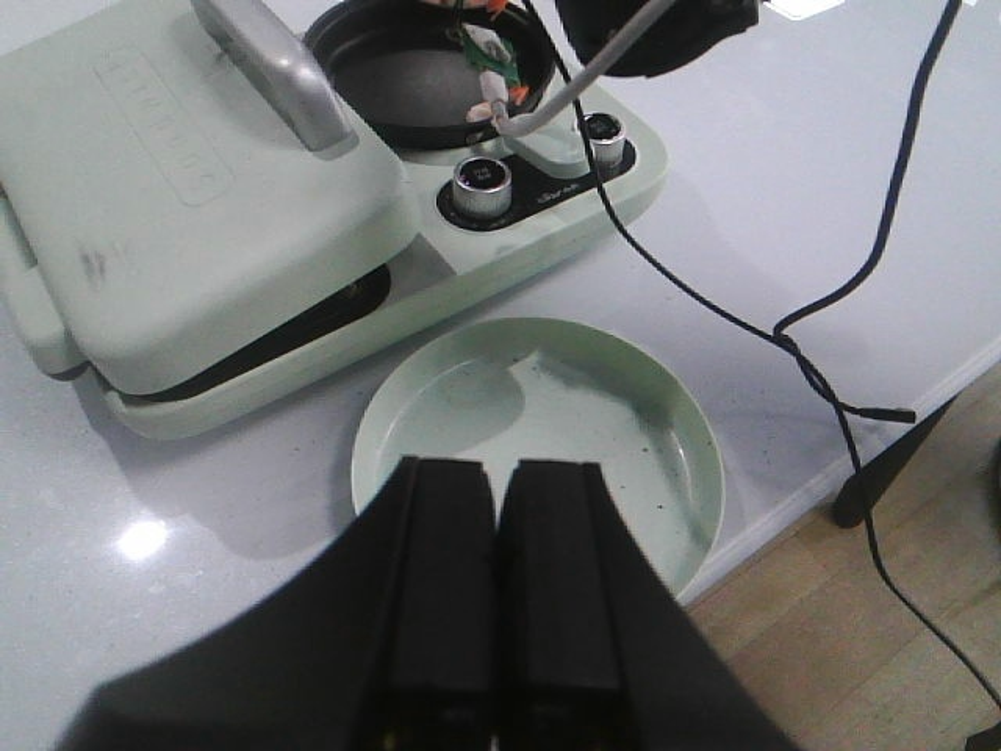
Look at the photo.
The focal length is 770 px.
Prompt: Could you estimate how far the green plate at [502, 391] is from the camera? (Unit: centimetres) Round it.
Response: approximately 42 centimetres

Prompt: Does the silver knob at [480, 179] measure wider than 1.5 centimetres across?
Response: yes

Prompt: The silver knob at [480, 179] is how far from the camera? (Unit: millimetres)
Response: approximately 429 millimetres

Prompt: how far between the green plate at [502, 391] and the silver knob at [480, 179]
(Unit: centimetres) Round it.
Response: approximately 12 centimetres

